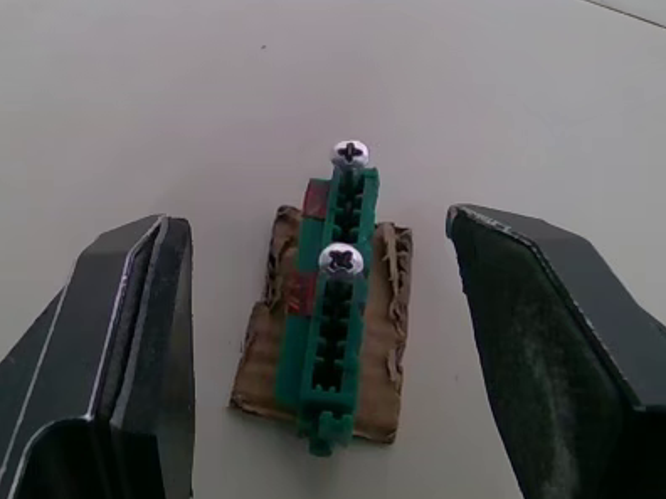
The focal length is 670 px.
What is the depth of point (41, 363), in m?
0.06
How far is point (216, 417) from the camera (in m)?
0.11
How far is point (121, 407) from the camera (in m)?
0.06
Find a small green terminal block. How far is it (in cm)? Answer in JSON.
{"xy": [318, 377], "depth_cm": 10.3}
